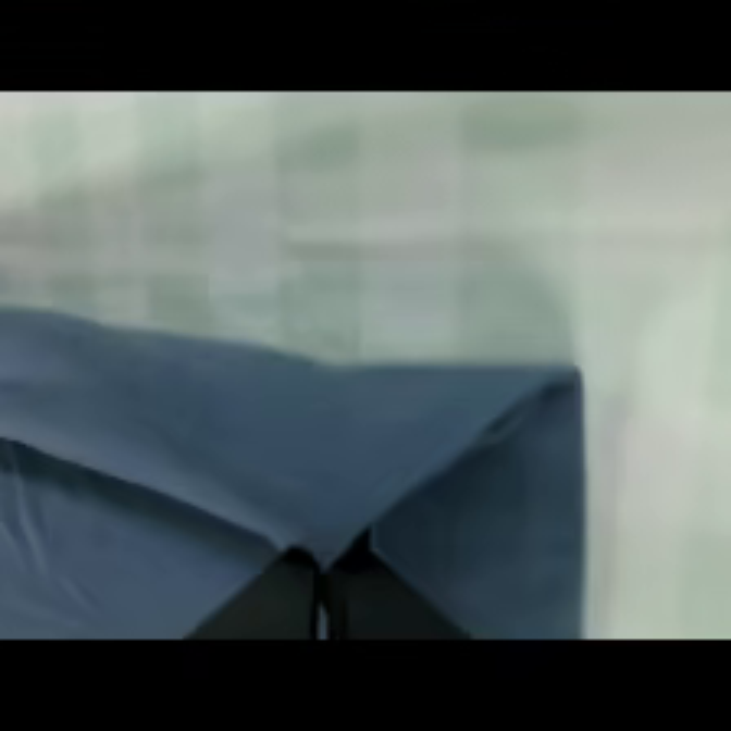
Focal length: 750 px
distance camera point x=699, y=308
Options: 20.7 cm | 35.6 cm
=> 20.7 cm
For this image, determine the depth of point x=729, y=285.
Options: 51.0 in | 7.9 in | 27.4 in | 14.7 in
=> 7.9 in
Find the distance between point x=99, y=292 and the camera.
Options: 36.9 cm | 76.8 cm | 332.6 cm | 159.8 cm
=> 36.9 cm
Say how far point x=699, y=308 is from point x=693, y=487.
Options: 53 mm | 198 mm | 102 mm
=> 53 mm
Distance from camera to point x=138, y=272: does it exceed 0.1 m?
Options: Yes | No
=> Yes
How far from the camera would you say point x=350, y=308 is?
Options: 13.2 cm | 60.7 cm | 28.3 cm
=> 28.3 cm
